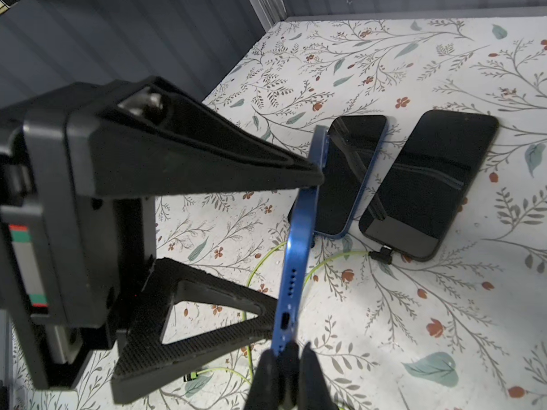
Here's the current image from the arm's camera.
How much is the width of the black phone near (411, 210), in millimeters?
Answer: Approx. 69 mm.
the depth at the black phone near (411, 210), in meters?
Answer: Approx. 0.267 m.
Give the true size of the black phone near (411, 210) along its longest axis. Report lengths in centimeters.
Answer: Approx. 14.8 cm.
